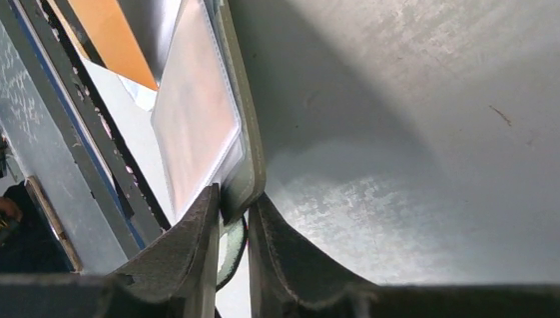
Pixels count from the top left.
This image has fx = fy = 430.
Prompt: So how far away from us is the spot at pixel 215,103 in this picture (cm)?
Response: 14.3 cm

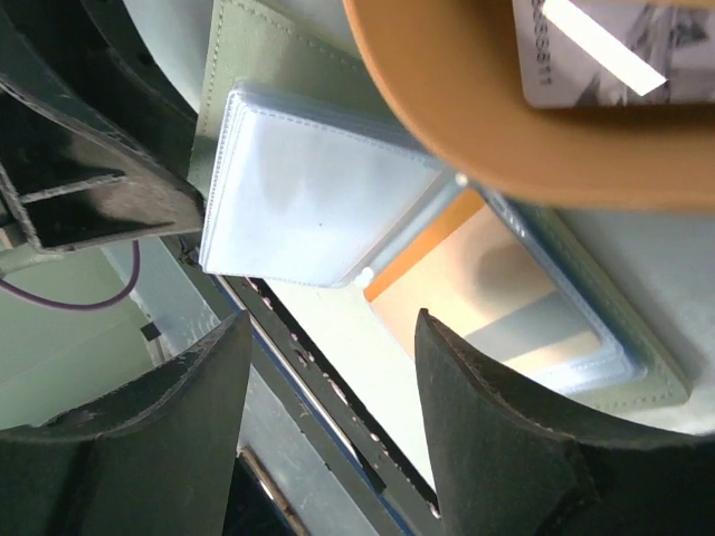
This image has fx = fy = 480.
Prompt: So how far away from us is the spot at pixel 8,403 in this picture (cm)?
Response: 147.9 cm

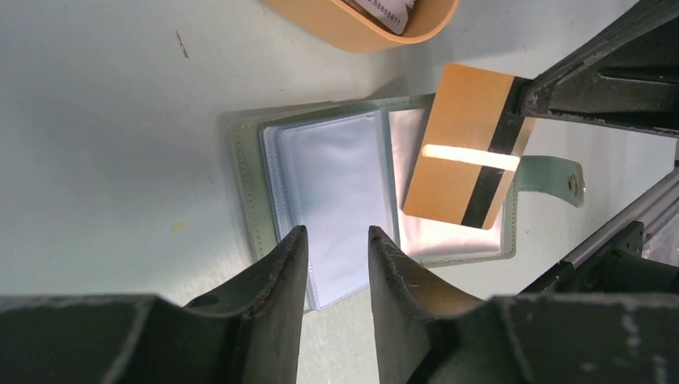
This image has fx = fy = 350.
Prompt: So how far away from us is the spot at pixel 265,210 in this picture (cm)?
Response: 17.0 cm

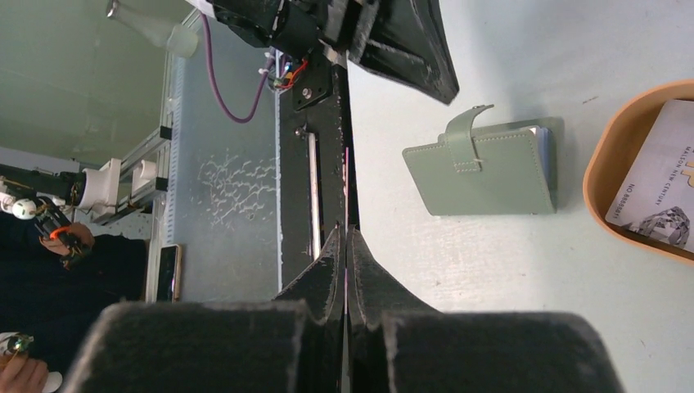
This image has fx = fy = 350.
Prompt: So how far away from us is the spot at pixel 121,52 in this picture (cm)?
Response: 129.8 cm

